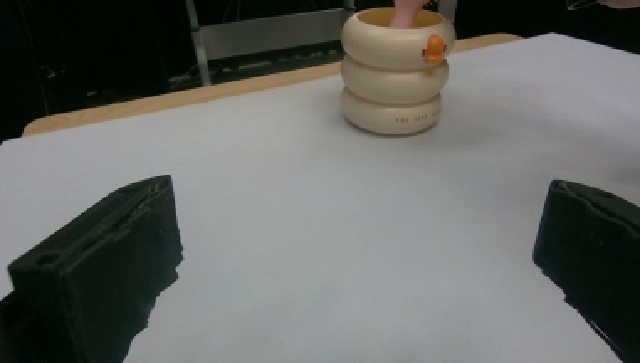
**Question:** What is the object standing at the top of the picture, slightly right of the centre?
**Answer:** It is a cream-coloured container shaped like stacked rounded rings, with a small orange protrusion on its side.

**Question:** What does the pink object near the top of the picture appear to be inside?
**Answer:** A cream-coloured ringed container

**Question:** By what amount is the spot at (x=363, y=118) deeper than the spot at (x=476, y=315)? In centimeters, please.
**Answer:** 14.8 centimeters.

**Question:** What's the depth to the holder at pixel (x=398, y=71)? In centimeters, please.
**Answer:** 31.4 centimeters.

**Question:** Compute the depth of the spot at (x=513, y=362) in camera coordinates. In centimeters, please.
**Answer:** 17.8 centimeters.

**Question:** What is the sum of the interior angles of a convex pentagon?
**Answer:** The interior angles of a convex pentagon sum to 540 degrees.

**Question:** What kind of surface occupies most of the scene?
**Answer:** Most of the scene is occupied by a flat tabletop with a plain white covering.

